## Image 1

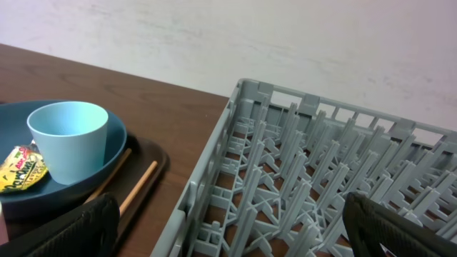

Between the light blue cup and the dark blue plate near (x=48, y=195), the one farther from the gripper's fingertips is the light blue cup.
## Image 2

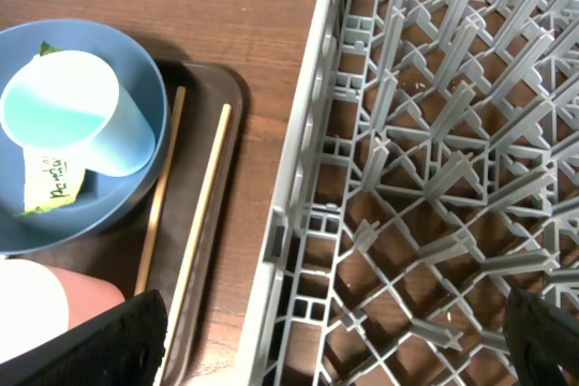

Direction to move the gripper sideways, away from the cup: right.
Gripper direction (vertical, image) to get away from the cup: down.
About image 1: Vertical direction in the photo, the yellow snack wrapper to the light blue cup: up.
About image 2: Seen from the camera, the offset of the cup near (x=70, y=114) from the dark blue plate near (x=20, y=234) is 4.5 cm right, 9.3 cm up and 0.8 cm back.
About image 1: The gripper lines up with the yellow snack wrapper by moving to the left.
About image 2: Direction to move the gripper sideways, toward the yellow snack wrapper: left.
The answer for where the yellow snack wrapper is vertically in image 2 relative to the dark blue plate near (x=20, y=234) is up.
